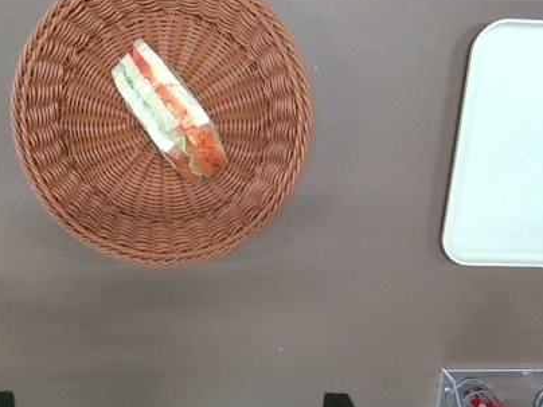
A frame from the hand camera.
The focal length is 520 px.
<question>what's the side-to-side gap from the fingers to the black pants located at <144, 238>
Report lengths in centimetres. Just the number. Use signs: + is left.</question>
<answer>Can't see any black pants.</answer>
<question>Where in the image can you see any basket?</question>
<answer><67, 173></answer>
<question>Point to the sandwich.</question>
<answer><168, 110></answer>
